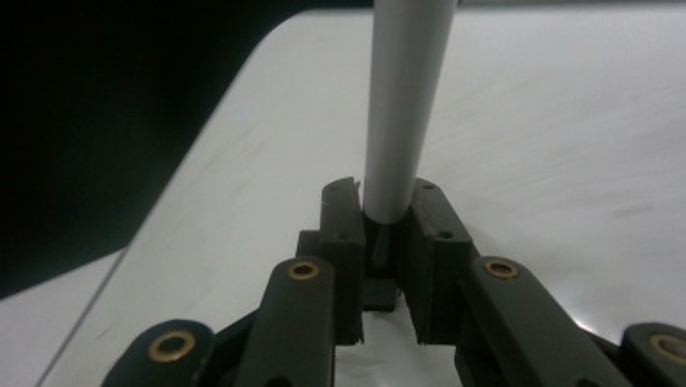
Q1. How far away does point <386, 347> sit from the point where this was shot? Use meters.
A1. It's about 0.111 m away.

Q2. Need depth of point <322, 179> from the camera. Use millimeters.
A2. The camera is 156 mm from point <322, 179>.

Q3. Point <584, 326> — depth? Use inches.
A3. Close to 3.4 in.

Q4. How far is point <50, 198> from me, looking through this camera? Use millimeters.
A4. It's roughly 308 mm from the lens.

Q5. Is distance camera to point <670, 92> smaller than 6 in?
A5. yes

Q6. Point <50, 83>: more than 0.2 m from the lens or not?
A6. yes

